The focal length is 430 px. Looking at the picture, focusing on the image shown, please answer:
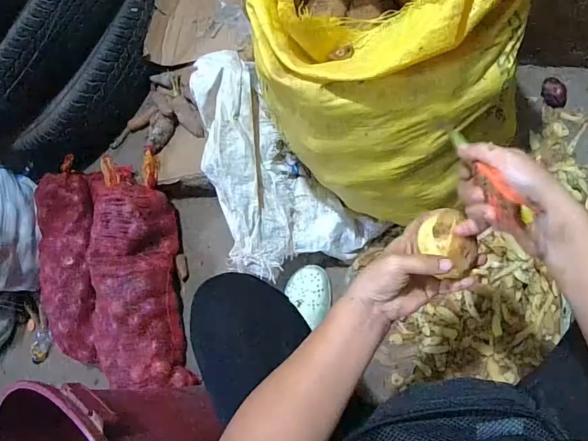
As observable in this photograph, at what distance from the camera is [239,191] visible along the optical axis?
78.3cm

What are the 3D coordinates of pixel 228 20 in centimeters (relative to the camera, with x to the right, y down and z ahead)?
(-20.1, -52.7, 105.7)

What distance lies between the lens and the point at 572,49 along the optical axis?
79.0 cm

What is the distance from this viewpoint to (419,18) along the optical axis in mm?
461

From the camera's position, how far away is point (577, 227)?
296 mm

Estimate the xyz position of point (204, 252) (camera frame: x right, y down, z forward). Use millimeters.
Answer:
(-233, 83, 1079)

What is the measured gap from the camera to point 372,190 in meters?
0.682

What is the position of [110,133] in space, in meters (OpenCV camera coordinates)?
(-0.545, -0.232, 1.135)

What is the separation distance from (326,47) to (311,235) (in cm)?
39.3

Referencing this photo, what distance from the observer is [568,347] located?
0.425 m

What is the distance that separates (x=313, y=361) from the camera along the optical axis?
39.1cm

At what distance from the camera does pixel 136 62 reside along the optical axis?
1.048 meters

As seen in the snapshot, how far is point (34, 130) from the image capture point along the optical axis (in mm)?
979
